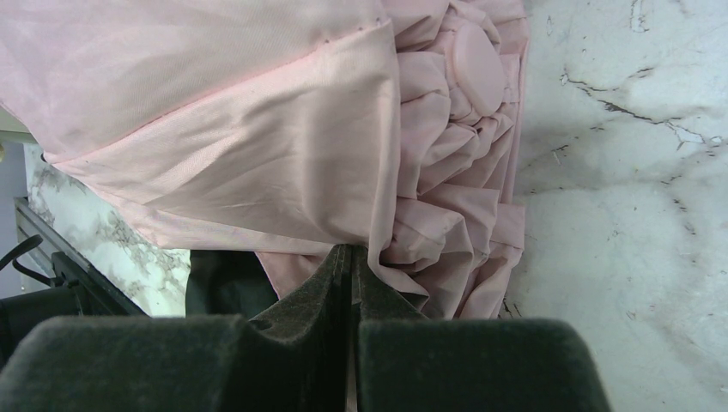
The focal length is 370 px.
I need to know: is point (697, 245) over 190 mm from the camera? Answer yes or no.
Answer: no
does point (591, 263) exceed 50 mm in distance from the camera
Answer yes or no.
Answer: yes
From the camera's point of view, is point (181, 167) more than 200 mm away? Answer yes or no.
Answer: no
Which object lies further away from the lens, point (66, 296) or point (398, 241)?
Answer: point (66, 296)
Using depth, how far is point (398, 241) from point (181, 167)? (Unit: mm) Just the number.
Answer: 65
